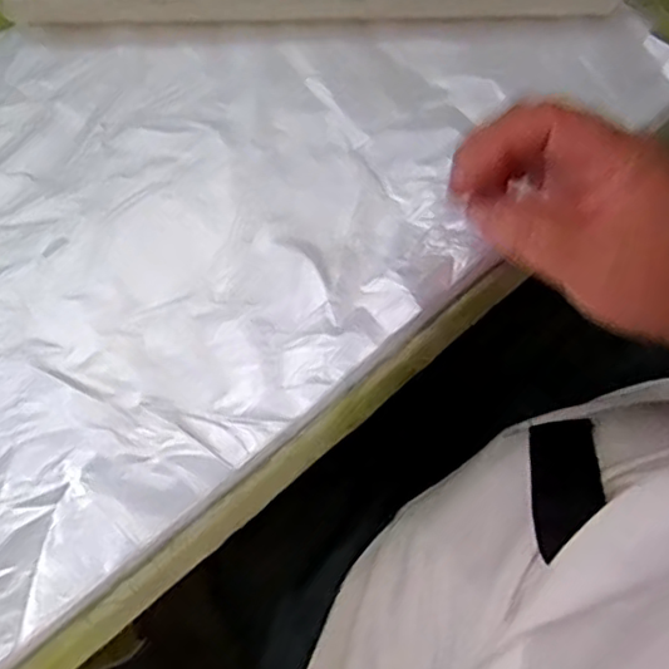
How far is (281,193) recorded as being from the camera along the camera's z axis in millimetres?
405

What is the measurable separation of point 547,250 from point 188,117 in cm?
22.8

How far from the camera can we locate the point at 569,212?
0.296 meters

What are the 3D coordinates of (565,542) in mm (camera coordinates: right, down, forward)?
(95, 86, 308)

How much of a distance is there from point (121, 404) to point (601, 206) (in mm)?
244

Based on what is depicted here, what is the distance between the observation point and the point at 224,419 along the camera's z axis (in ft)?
1.214

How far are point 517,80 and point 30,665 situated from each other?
1.320 ft

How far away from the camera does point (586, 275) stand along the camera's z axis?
30.3 centimetres

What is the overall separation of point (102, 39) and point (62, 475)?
0.258 meters

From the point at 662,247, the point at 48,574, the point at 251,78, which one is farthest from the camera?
the point at 251,78

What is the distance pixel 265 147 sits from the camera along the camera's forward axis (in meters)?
0.415

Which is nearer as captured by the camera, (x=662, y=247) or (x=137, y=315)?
(x=662, y=247)

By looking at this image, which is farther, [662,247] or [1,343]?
[1,343]

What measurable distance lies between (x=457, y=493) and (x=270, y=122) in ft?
0.769

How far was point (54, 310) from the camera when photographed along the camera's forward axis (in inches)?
15.11

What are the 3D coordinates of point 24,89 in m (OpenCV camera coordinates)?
(-0.185, -0.146, 0.425)

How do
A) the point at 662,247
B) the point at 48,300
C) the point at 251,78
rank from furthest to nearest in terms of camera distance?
the point at 251,78 → the point at 48,300 → the point at 662,247

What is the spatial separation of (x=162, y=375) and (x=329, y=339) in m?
0.088

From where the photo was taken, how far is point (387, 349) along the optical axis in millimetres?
379

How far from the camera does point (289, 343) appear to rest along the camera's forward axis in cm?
38.2

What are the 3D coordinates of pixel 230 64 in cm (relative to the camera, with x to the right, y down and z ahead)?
(-6.2, -16.1, 42.7)

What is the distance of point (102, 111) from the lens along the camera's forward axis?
42.2 centimetres

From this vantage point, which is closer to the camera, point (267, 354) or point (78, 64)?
point (267, 354)
